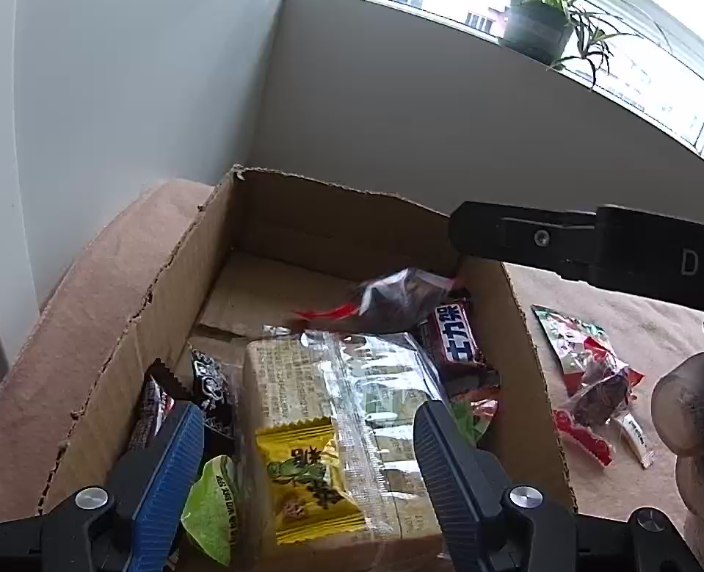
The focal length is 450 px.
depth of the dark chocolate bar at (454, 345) 23.4 cm
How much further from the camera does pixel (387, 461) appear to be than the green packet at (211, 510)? 3.0 cm
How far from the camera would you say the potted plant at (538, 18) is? 68.2 cm
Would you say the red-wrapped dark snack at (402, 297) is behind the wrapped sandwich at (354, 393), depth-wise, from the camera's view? yes
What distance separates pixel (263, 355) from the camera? 19.6 cm
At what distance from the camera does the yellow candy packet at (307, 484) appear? 13.4 cm
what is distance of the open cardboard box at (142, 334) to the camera 15.8 cm
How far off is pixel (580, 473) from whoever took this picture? 23.5 cm
